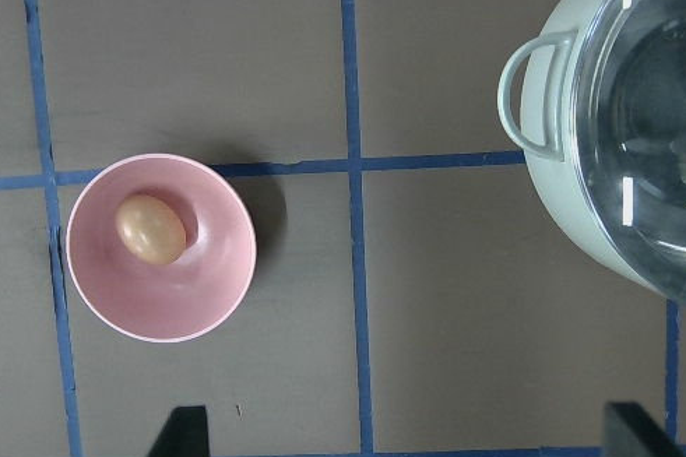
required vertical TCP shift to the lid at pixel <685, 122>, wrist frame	7.2 cm up
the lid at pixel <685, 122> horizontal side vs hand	right
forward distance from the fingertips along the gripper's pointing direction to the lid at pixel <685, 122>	28.7 cm
